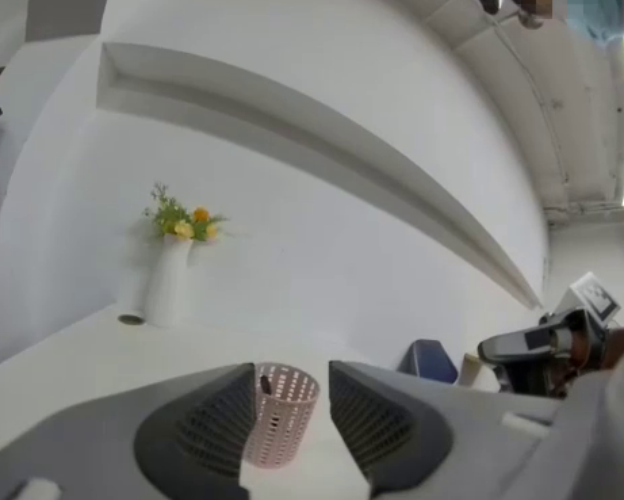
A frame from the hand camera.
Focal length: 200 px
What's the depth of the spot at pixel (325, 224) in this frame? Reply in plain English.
I'd say 70.6 cm.

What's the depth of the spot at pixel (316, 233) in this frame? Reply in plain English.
I'd say 69.0 cm.

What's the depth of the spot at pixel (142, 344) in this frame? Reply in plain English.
I'd say 30.0 cm.

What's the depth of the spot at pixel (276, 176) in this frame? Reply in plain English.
I'd say 63.9 cm.

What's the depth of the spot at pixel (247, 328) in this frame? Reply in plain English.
I'd say 57.9 cm.

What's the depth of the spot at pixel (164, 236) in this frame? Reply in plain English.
I'd say 44.4 cm.

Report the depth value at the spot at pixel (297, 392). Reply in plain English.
The depth is 22.1 cm.

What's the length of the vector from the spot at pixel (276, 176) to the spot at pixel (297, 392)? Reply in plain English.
They're about 59.8 cm apart.

